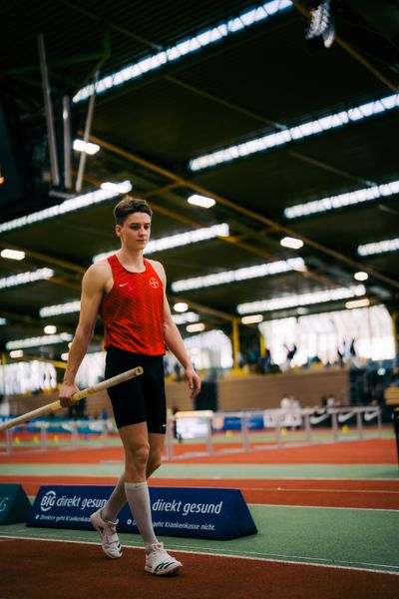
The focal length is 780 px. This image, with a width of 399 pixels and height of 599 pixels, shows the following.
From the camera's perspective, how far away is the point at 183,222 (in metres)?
30.1

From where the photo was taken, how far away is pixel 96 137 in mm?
22625

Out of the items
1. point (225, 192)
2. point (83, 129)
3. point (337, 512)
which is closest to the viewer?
point (337, 512)

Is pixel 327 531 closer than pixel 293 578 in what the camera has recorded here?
No

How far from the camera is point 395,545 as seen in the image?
507 cm

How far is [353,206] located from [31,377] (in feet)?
129

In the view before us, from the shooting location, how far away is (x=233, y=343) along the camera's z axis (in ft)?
161

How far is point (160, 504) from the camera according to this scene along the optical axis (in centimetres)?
619

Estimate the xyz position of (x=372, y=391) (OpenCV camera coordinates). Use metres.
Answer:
(8.09, 4.31, 36.41)

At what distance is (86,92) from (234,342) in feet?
102

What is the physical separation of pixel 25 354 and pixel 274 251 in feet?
101

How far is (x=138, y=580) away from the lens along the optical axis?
438cm

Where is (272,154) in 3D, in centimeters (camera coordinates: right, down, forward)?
(215, -426, 2288)

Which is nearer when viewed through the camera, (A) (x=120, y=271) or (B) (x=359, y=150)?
(A) (x=120, y=271)

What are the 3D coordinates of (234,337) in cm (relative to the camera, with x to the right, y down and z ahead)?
(223, 241, 4894)

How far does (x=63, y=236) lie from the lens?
3238 cm

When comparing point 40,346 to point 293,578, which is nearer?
point 293,578

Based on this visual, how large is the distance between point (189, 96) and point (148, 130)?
2.75 metres

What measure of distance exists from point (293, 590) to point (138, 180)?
74.2 ft

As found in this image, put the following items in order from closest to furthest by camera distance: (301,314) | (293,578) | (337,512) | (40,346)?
(293,578), (337,512), (301,314), (40,346)

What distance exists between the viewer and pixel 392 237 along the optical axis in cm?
3281

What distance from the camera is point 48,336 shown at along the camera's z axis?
56.5 meters

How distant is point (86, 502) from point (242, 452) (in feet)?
42.0
